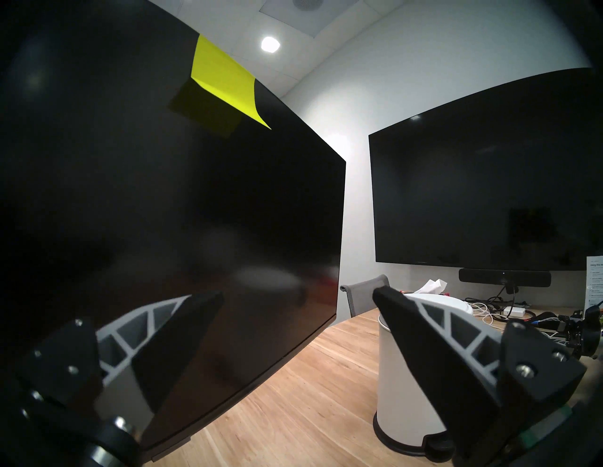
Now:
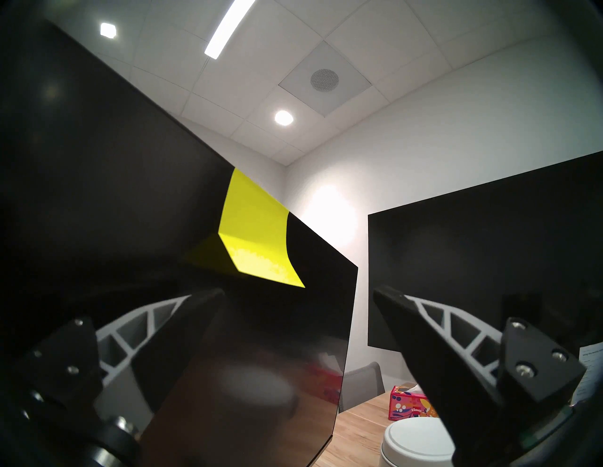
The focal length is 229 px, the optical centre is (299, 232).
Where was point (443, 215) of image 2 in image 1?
[442, 126]
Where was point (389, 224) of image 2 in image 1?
[390, 145]
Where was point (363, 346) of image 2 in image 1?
[370, 261]
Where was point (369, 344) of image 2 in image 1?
[377, 260]
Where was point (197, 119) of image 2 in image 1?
hidden
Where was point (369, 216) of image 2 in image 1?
[370, 136]
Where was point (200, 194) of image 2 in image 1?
[177, 52]
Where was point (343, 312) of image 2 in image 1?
[331, 197]
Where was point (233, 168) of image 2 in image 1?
[199, 37]
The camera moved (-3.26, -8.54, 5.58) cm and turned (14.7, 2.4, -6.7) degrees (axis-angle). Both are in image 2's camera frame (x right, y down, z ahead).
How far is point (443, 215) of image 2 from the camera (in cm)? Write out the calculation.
In image 1: (442, 126)
Lens distortion: too large to triangulate
Depth by eye ≈ 131.1 cm
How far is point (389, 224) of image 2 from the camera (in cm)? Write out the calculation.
In image 1: (390, 145)
Lens distortion: small
Corrected for the turn = (390, 145) rotated by (-14.7, -2.4, 6.7) degrees = (380, 218)
Disparity in x = 380 - 389 = -9 px, too small to triangulate
Depth by eye ≈ 159.7 cm
